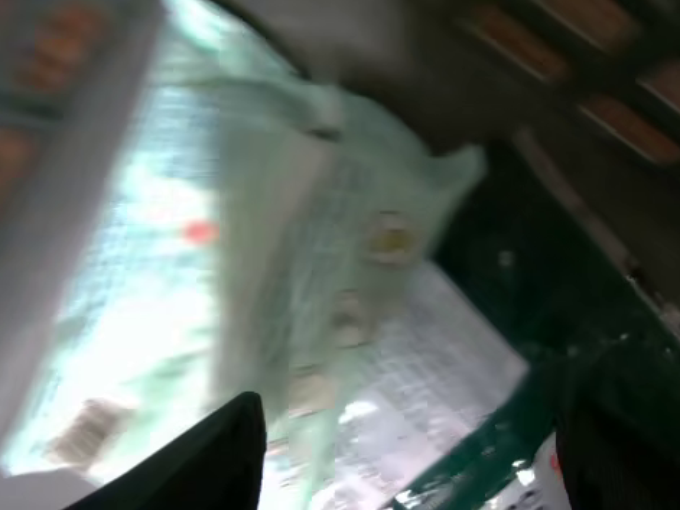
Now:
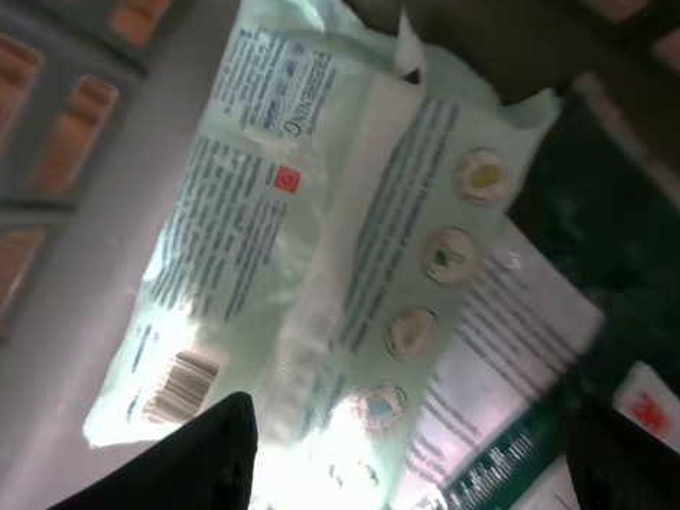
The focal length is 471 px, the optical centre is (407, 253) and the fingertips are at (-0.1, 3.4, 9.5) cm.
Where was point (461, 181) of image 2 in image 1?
[367, 244]
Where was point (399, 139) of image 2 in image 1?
[307, 198]
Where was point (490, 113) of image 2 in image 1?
[406, 173]
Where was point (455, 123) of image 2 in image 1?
[366, 184]
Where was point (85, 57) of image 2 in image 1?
out of view
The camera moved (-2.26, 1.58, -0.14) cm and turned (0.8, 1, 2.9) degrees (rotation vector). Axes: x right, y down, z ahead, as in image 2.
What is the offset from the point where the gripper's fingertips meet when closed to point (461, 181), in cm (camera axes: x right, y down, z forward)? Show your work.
In image 1: (367, 244)
Lens distortion: small
Without the rotation = (367, 244) rotated by (-0.8, -1, -2.9) degrees = (358, 253)
Disparity in x = 358 - 461 = -103 px
Pixels from centre = 358 - 407 = -49 px
Depth = (focal length * move right - pixels from centre * move ahead) / disparity = (471 * (-2.26) - (-49) * (-0.14)) / (-103) = (-1064.46 - 6.86) / (-103) = -1071.32 / (-103) = 10.4 cm
Right of the camera = (x - centre x) * depth / focal length = (461 - 407) * 10.4 / 471 = 1.2 cm
Down from the camera = (y - centre y) * depth / focal length = (181 - 253) * 10.4 / 471 = -1.6 cm
From the fingertips = (right, down, depth) - fingertips = (1.2, -1.6, 10.4) - (-0.1, 3.4, 9.5) = (1.3, -5.0, 0.9) cm
Is that point where the fingertips would close? no
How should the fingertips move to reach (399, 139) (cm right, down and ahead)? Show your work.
In image 1: (307, 198)
Lens distortion: small
Without the rotation = (307, 198) rotated by (-0.8, -1, -2.9) degrees = (296, 210)
Disparity in x = 296 - 399 = -103 px
Pixels from centre = 296 - 407 = -111 px
Depth = (focal length * move right - pixels from centre * move ahead) / disparity = (471 * (-2.26) - (-111) * (-0.14)) / (-103) = (-1064.46 - 15.54) / (-103) = -1080 / (-103) = 10.5 cm
Right of the camera = (x - centre x) * depth / focal length = (399 - 407) * 10.5 / 471 = -0.2 cm
Down from the camera = (y - centre y) * depth / focal length = (139 - 253) * 10.5 / 471 = -2.5 cm
From the fingertips = (right, down, depth) - fingertips = (-0.2, -2.5, 10.5) - (-0.1, 3.4, 9.5) = (-0.1, -5.9, 1.0) cm
Is that point where the fingertips would close? no
